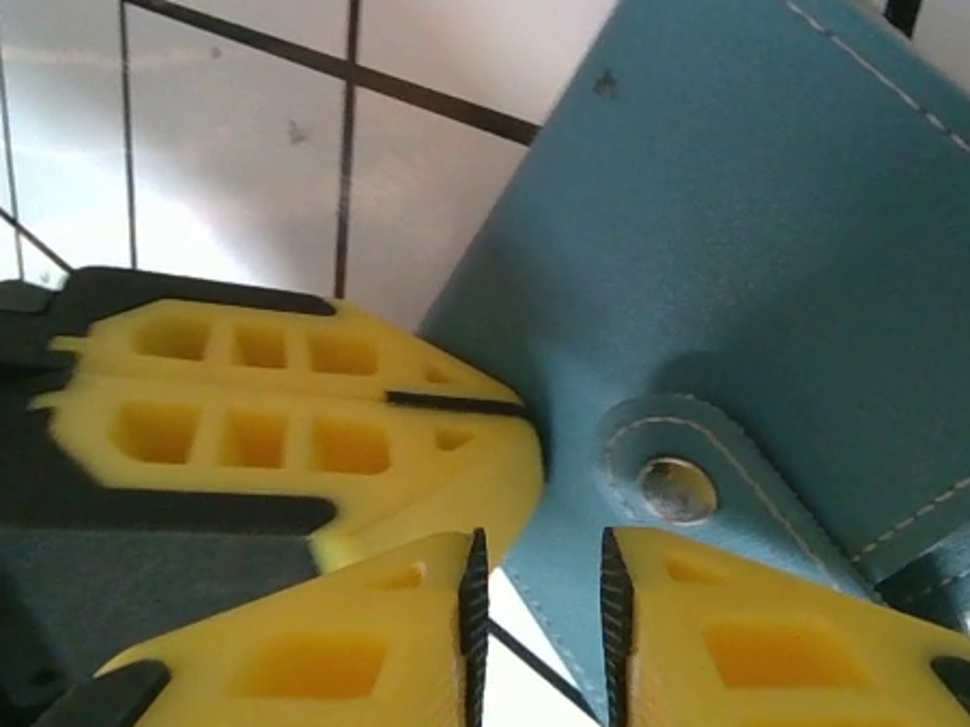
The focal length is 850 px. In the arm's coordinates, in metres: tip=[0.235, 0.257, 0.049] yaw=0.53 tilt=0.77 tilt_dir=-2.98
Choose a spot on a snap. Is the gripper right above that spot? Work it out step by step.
Snap: pixel (676, 485)
Spot straight below the gripper: (637, 514)
Gap right in the picture: about 0.006 m
Gap up in the picture: about 0.006 m
Picture right, in the arm's axes = (cos(yaw), sin(yaw)) = (cos(0.53), sin(0.53)) = (0.863, 0.506)
Picture up, in the arm's axes = (-sin(yaw), cos(yaw)) = (-0.506, 0.863)
Move = gap right * picture right + gap up * picture up = 0.006 * (0.863, 0.506) + 0.006 * (-0.506, 0.863) = (0.002, 0.008) m
Target = tip + move = (0.235, 0.257) + (0.002, 0.008) = (0.237, 0.265) m
Length of the move = sqrt(0.002^2 + 0.008^2) = 0.008 m
Lined up (within 0.02 m)? 0.008 < 0.02, so yes
